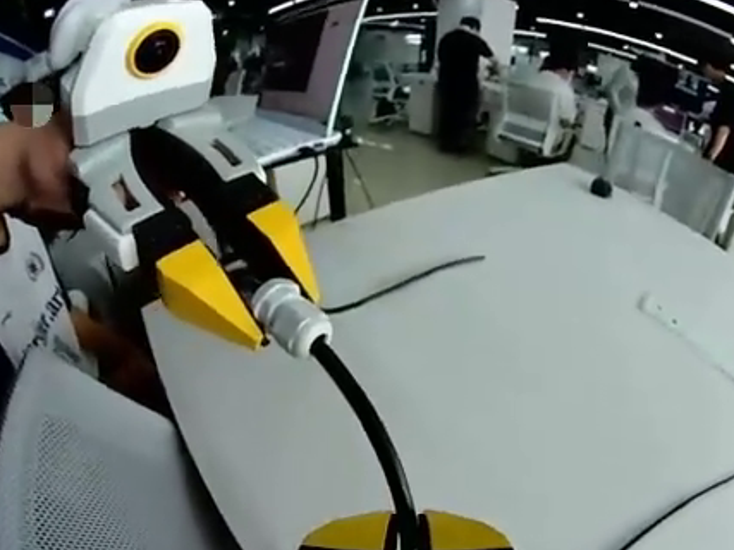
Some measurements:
Is the surface at column 143, row 545 farther from the camera than the surface at column 499, row 236? (yes/no)
Answer: no
distance from camera to the surface at column 339, row 79?
Answer: 46.9 centimetres
does the surface at column 595, row 272 sit closer to the lens than the surface at column 141, row 516 does
(yes/no)
Answer: no
In this image, which is closer: the surface at column 420, row 43 or the surface at column 599, row 308?
Answer: the surface at column 599, row 308
Give me the direct distance from the surface at column 599, row 308 to the surface at column 499, row 236.
Answer: 20.8 centimetres
